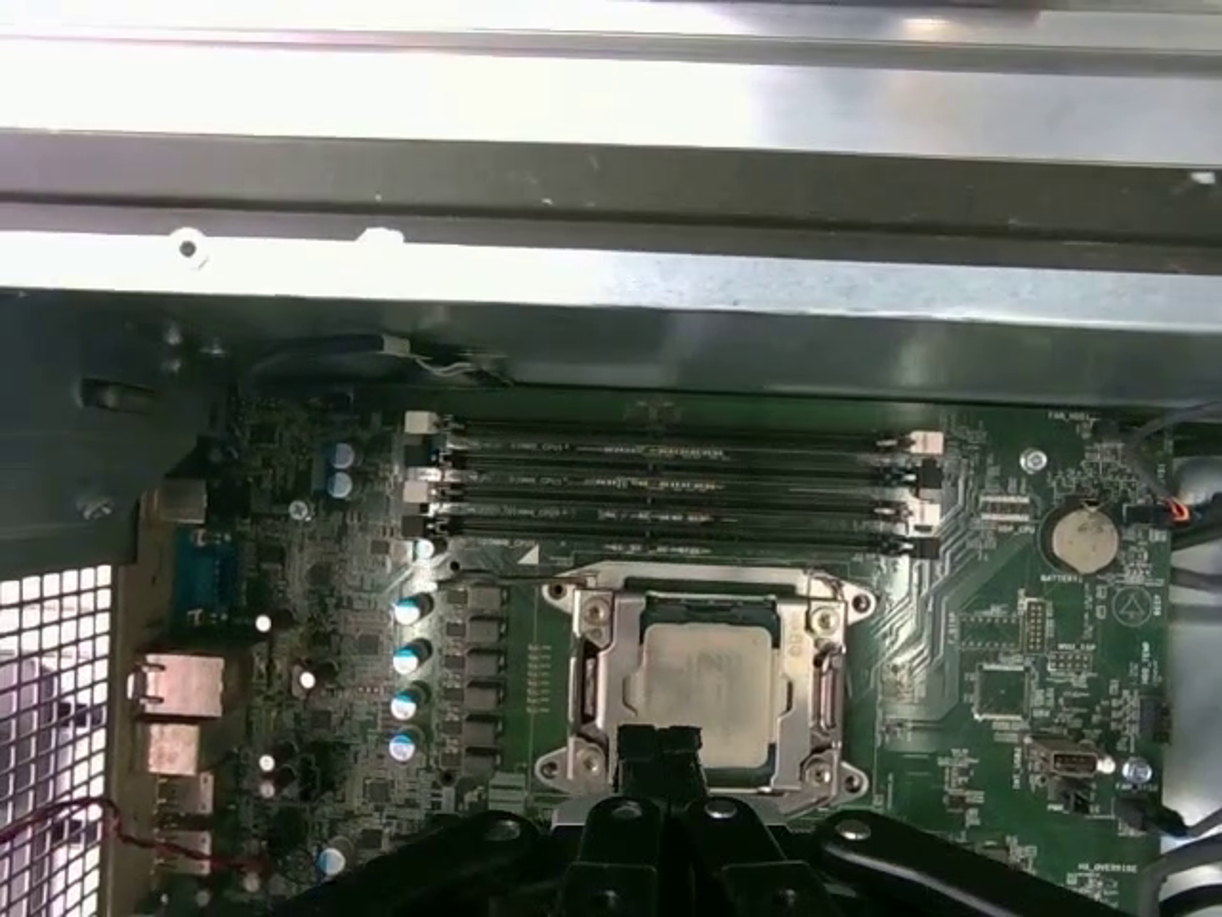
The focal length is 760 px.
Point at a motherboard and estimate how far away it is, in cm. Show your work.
Pixel: (898, 606)
Endpoints: (176, 644), (1165, 649)
Apparent span = √((1165 − 176)² + (649 − 644)²) = 989 px
True span ≈ 29.8 cm
Distance from the camera = focal length × true span / apparent span = 760 × 29.8 / 989 = 22.9 cm
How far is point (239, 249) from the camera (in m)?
0.088
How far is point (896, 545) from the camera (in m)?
0.222
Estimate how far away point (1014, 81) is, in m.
0.259
